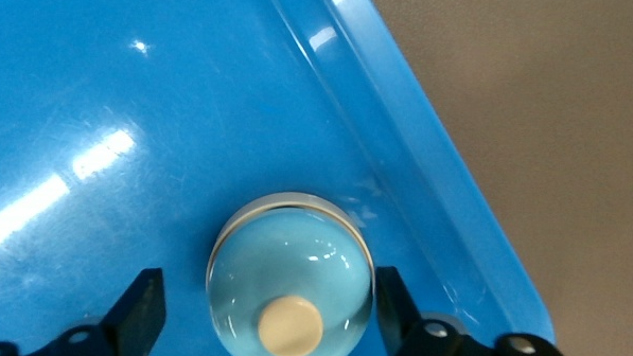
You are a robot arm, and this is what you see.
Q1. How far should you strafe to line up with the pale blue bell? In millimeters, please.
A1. 8 millimeters right

